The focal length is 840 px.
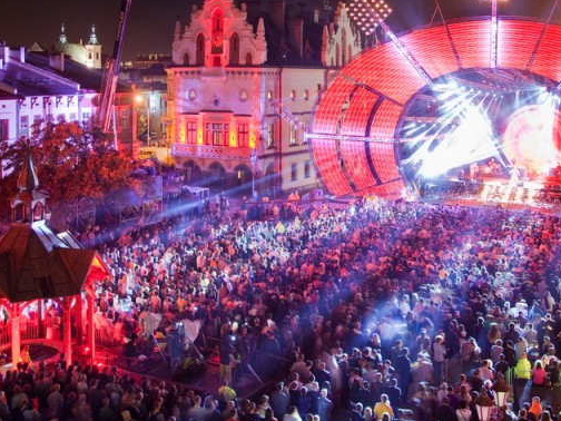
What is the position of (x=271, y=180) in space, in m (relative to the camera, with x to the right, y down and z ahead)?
(-0.62, -1.96, 56.02)

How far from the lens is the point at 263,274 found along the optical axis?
22215 mm

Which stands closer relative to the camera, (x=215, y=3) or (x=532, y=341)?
(x=532, y=341)

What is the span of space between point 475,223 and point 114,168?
15.6 meters

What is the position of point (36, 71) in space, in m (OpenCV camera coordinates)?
(-15.12, -8.59, 52.55)

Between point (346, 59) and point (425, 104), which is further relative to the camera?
point (346, 59)

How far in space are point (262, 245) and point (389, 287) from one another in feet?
23.6

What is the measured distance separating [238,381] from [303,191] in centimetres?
4172

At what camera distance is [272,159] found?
56.3 meters

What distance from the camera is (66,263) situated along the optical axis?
16.4 m

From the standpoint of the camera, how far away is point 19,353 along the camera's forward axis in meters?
16.6

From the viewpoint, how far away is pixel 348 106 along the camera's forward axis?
116 ft

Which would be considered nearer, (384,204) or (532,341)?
(532,341)

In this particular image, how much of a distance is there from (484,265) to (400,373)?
7303 millimetres

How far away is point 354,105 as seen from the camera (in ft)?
116

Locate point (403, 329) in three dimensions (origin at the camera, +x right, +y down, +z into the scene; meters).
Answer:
(2.37, 2.28, 16.27)

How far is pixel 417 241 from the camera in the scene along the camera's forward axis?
26016 millimetres

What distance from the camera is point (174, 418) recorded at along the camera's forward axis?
12.1m

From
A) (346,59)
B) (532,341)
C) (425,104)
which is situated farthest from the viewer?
(346,59)

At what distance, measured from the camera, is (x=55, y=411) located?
1330 centimetres

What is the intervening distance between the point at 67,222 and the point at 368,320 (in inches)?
823

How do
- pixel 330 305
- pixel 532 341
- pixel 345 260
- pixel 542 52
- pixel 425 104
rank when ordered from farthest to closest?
pixel 425 104
pixel 542 52
pixel 345 260
pixel 330 305
pixel 532 341

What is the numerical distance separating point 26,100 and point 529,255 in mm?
33312
